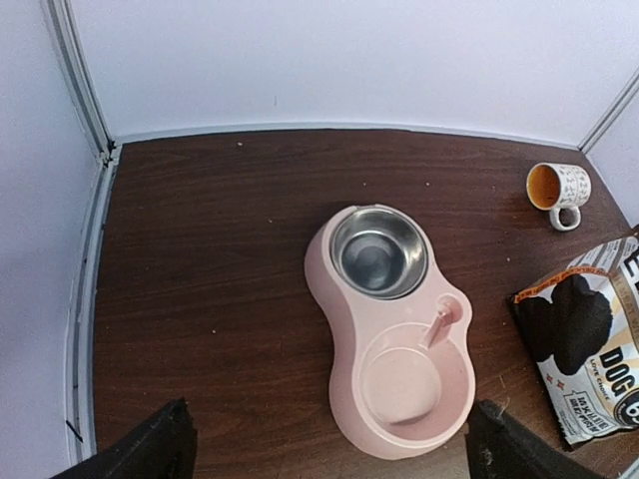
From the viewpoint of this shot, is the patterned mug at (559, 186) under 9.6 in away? no
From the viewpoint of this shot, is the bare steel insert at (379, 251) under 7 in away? no
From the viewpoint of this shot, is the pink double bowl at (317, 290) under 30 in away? yes
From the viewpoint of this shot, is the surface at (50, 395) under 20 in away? yes
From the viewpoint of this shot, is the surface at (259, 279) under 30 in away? yes
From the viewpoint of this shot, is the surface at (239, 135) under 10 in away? no
